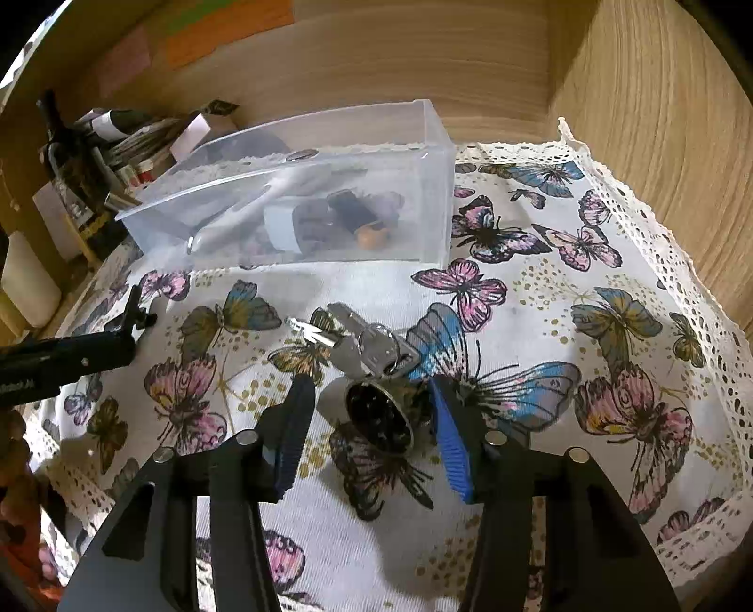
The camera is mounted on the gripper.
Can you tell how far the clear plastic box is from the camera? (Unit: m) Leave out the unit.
0.138
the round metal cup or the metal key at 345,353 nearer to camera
round metal cup
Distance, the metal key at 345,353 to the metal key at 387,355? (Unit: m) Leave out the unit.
0.021
